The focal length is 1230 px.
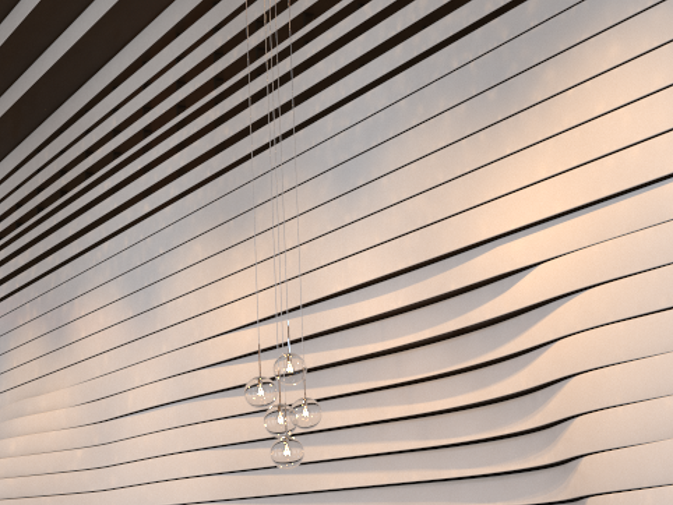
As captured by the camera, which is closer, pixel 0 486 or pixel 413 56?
pixel 413 56

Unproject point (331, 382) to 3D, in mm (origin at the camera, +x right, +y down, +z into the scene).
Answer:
(-30, 772, 7279)

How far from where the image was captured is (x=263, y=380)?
6260mm

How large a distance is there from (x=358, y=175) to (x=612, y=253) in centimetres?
205

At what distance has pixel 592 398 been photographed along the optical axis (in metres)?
5.21

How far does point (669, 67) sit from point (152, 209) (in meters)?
4.98

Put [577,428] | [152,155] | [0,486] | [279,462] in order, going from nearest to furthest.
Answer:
1. [577,428]
2. [279,462]
3. [152,155]
4. [0,486]

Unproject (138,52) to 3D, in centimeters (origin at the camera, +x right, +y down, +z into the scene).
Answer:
(-148, -149, 975)

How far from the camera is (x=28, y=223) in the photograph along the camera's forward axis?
37.9ft

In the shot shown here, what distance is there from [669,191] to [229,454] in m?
4.04

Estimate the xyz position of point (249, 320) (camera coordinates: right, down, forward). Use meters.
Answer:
(-0.55, 0.43, 7.83)

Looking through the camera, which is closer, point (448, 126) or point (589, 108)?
point (589, 108)

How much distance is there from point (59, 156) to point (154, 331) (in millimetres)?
3029

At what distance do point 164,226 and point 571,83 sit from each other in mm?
4181

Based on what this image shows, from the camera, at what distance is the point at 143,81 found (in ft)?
32.1

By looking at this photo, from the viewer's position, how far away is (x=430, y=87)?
6428 mm

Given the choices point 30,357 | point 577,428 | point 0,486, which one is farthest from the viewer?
point 30,357

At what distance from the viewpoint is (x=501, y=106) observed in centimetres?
593

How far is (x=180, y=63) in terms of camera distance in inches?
362

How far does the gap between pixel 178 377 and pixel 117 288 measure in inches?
51.0

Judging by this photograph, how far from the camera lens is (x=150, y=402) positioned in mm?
8936

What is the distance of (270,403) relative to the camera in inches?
246
